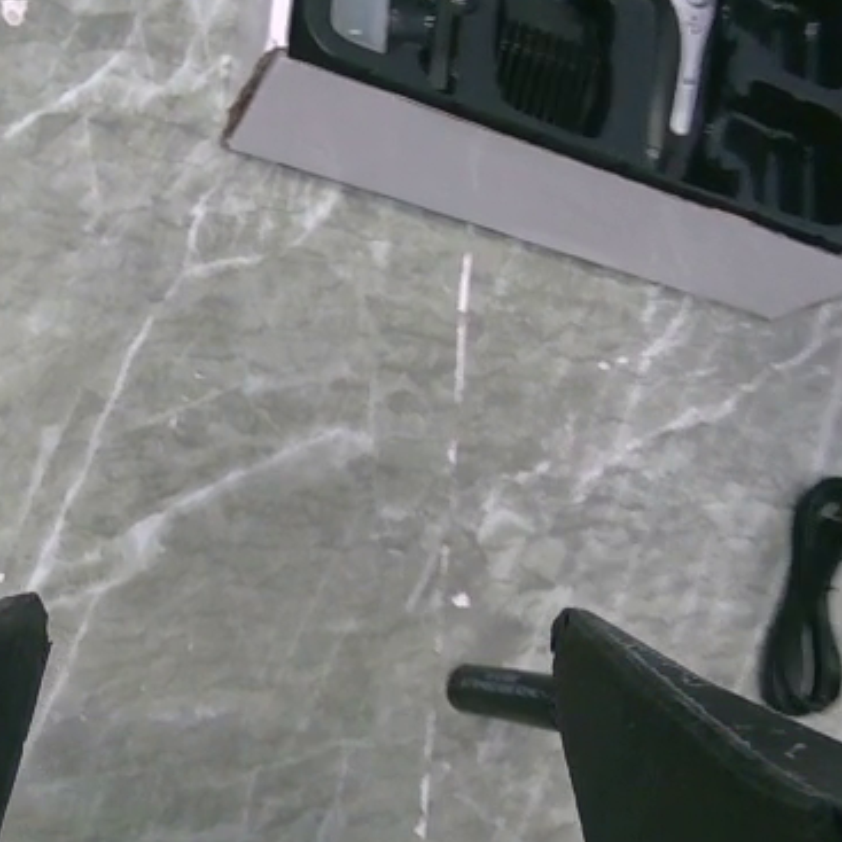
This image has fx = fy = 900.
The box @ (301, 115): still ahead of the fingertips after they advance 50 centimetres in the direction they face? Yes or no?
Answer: No
